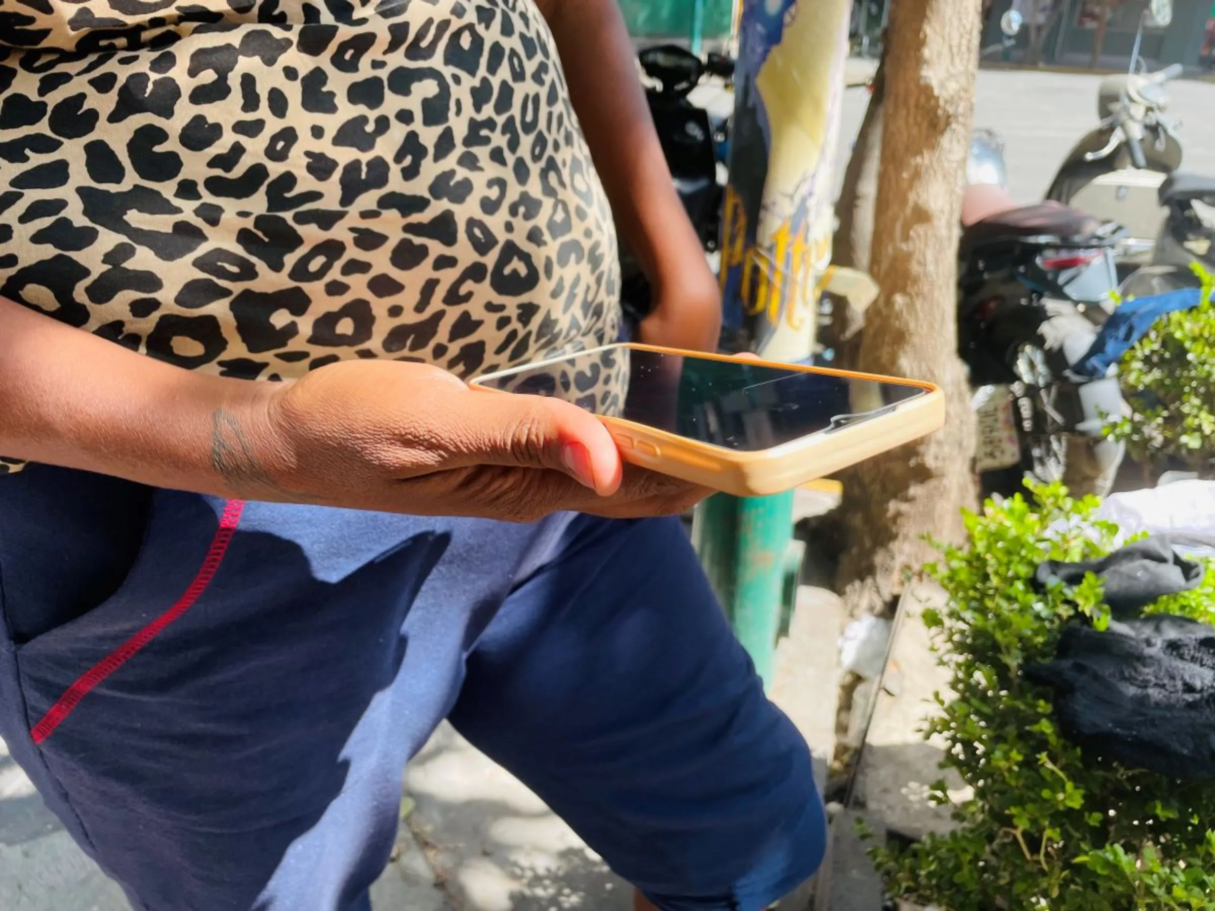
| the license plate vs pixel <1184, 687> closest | pixel <1184, 687> |
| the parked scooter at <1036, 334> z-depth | 10.2 ft |
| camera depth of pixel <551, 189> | 4.9 ft |
